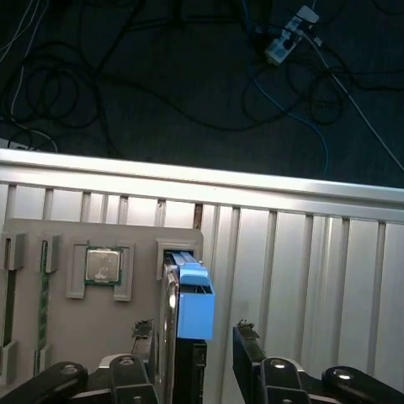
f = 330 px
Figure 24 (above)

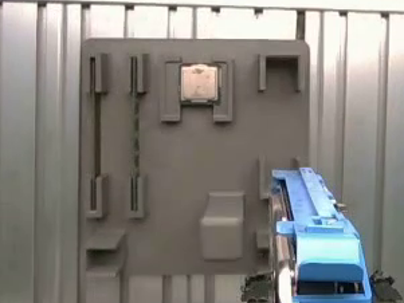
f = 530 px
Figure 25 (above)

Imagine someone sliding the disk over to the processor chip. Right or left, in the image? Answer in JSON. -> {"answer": "left"}
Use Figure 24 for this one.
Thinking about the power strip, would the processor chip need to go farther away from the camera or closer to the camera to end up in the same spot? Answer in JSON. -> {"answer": "farther"}
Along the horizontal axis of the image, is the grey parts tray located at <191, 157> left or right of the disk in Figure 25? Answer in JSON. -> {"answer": "left"}
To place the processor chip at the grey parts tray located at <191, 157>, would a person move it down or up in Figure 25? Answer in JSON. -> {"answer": "down"}
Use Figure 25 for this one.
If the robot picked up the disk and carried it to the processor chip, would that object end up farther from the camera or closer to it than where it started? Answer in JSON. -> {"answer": "farther"}
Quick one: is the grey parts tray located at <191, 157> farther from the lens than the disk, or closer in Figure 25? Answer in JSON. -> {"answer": "farther"}
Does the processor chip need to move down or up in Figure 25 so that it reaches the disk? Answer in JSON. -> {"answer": "down"}
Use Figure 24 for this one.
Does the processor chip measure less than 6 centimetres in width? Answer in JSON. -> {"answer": true}
